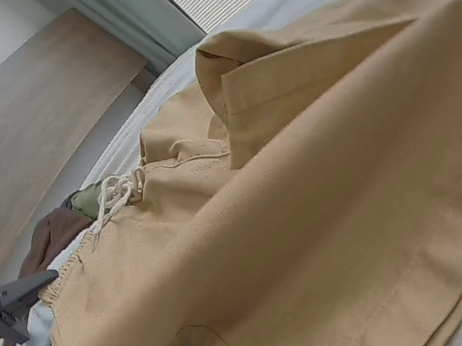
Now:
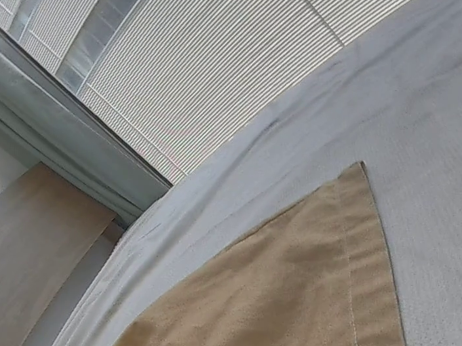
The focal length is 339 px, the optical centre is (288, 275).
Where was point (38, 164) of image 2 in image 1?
[70, 10]
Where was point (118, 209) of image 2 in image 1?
[150, 55]
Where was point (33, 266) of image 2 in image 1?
[66, 105]
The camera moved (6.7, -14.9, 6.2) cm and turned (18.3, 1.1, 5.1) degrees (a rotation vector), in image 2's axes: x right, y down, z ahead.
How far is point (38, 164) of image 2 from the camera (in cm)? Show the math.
Same point in image 1: (70, 10)
Lens distortion: too large to triangulate
Depth by eye ≈ 113.1 cm
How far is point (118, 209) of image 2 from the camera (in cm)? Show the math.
Same point in image 1: (150, 55)
Lens distortion: too large to triangulate
Depth by eye ≈ 125.1 cm
